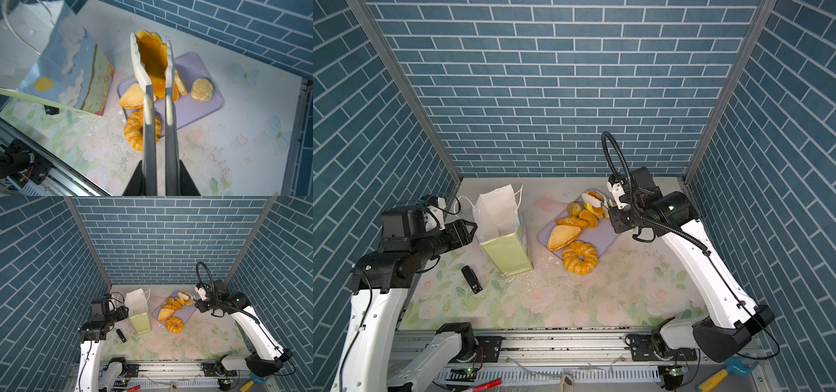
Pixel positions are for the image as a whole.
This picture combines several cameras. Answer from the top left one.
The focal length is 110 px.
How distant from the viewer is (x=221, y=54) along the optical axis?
19.62 inches

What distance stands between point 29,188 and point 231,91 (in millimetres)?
848

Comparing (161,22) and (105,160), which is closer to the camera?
(105,160)

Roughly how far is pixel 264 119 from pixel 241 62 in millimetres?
237

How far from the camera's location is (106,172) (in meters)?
0.41

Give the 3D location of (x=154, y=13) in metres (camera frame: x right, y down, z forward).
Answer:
(-0.025, -0.413, 0.544)

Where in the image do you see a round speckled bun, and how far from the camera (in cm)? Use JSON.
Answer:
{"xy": [201, 92], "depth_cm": 40.5}

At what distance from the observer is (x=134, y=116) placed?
0.41 meters

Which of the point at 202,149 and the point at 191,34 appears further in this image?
the point at 191,34

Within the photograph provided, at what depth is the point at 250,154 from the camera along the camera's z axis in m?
0.40

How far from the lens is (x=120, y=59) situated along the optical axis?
1.706 ft

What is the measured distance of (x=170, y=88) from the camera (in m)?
0.10

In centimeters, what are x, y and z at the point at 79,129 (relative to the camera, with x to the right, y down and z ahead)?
(-32.5, 10.0, 44.7)

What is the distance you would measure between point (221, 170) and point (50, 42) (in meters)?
0.59

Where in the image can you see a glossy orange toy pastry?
(152,56)

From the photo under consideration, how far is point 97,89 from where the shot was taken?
39.7 cm

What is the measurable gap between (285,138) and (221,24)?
474 millimetres

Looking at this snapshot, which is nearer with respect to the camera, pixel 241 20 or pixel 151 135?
pixel 151 135

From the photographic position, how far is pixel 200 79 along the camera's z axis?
0.42 metres
